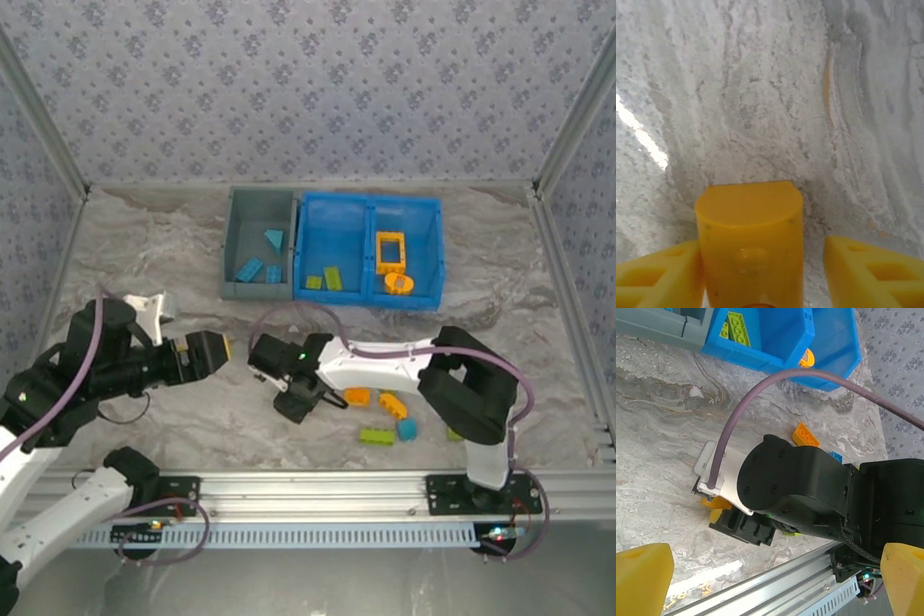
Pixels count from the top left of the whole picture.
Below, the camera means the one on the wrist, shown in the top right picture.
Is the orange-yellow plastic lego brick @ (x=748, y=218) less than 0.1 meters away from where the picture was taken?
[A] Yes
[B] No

[A] Yes

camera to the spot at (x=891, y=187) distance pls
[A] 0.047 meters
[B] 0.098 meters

[B] 0.098 meters

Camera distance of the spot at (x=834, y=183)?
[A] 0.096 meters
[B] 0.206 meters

[A] 0.096 meters

